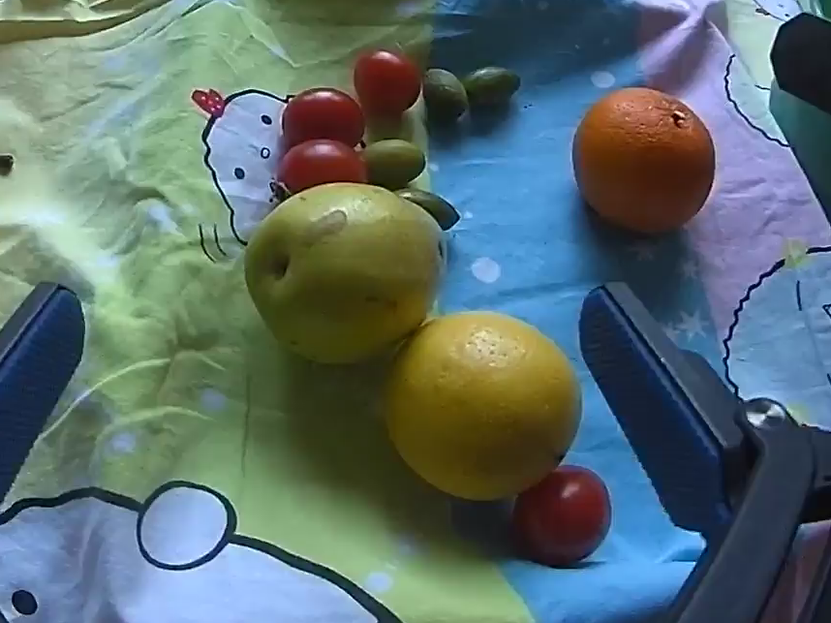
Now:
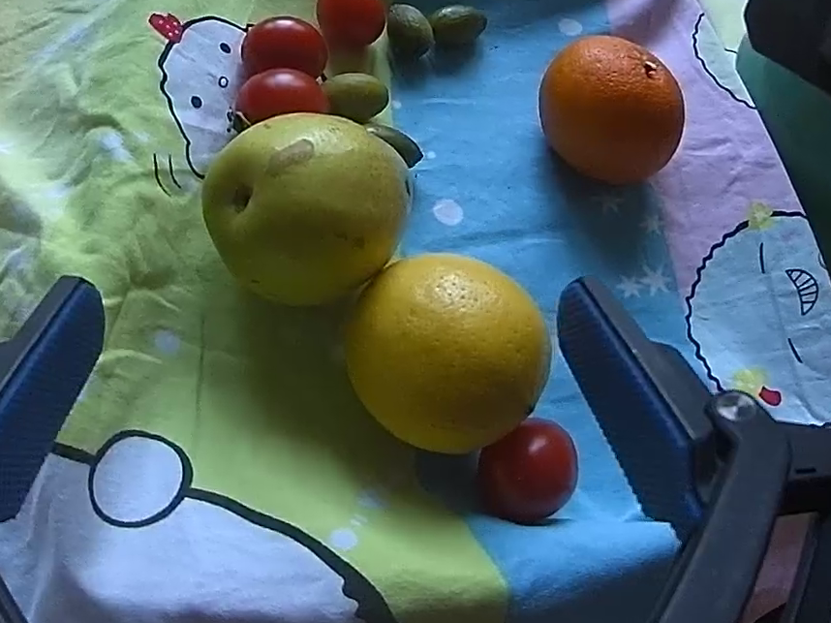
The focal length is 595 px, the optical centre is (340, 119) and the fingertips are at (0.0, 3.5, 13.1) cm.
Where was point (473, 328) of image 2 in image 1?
[502, 381]
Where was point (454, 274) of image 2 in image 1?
[485, 331]
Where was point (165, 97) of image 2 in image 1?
[209, 170]
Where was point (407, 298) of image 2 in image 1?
[440, 355]
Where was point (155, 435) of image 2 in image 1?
[201, 485]
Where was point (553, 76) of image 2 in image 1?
[584, 131]
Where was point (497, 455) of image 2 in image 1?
[531, 502]
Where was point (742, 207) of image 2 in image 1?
[777, 247]
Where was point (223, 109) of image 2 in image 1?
[265, 179]
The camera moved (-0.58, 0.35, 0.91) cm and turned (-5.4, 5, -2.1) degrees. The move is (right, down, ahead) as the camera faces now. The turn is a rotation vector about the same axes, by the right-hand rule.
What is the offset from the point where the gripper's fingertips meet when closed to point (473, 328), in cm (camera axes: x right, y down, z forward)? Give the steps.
Same point in image 1: (502, 381)
Lens distortion: too large to triangulate
Depth by eye ≈ 13.2 cm
Right of the camera ≈ 3.1 cm
Down from the camera ≈ 4.9 cm
Offset = (right, down, depth) - fingertips = (3.1, 4.9, 13.2) - (0.0, 3.5, 13.1) = (3.1, 1.4, 0.1) cm
Between the fingers? maybe
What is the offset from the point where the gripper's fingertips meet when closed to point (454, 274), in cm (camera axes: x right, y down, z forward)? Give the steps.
Same point in image 1: (485, 331)
Lens distortion: too large to triangulate
Depth by eye ≈ 14.8 cm
Right of the camera ≈ 3.0 cm
Down from the camera ≈ 4.0 cm
Offset = (right, down, depth) - fingertips = (3.0, 4.0, 14.8) - (0.0, 3.5, 13.1) = (3.0, 0.5, 1.7) cm
Between the fingers? no
